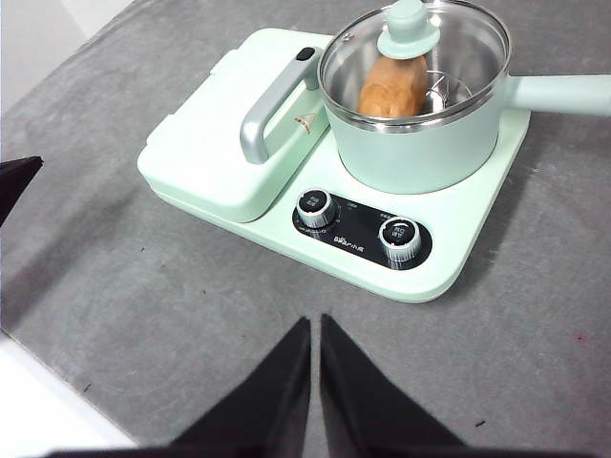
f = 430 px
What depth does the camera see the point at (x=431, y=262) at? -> Approximately 35 centimetres.
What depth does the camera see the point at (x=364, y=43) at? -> Approximately 39 centimetres.
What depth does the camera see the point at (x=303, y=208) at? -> Approximately 39 centimetres.
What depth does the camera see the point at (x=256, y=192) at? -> Approximately 40 centimetres.
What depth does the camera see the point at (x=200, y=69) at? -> Approximately 70 centimetres.
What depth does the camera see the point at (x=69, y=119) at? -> Approximately 71 centimetres.
